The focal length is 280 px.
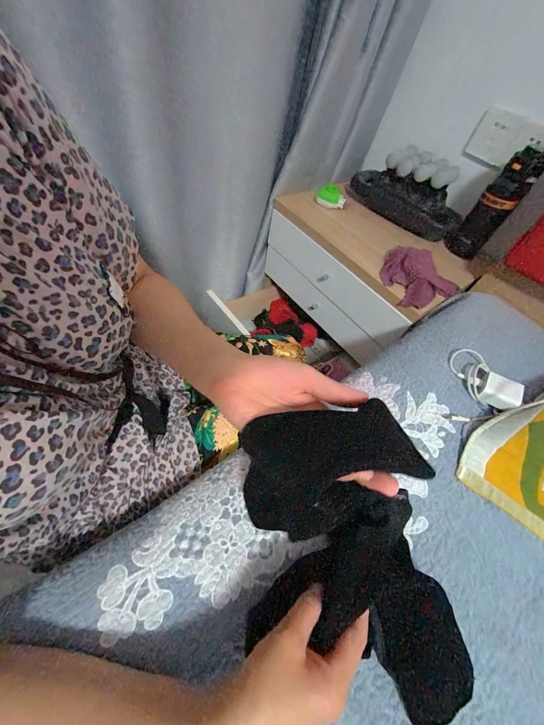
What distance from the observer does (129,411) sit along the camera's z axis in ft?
1.14

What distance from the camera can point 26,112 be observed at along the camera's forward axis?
0.17 metres

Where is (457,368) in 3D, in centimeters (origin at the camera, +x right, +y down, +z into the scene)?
(27.9, 1.4, 42.2)

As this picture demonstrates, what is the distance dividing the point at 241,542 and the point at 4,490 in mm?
203

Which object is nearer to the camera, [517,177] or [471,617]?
[471,617]

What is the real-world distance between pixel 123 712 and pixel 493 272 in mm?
754

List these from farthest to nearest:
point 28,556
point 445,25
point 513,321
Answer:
1. point 513,321
2. point 445,25
3. point 28,556

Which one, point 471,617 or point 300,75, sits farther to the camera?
point 300,75

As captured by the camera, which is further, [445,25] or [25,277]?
[445,25]

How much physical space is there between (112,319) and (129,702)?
0.922ft

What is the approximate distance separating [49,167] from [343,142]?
20.27 inches

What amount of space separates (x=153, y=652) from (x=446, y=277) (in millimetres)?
692

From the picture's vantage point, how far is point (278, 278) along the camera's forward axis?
2.541 feet

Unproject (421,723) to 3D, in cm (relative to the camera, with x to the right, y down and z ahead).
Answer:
(12.4, 30.1, 20.4)

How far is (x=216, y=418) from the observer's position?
0.40 metres

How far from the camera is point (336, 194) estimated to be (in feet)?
2.06

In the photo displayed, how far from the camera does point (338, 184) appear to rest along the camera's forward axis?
630 millimetres

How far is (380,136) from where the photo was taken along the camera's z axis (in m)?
0.58

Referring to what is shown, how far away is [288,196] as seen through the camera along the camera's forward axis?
633 mm

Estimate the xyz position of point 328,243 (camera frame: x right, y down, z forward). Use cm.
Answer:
(11.7, -24.0, 60.6)

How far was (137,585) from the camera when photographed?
9.45 inches

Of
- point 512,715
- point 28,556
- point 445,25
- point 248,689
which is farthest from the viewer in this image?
point 445,25

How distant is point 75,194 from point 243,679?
35.8cm
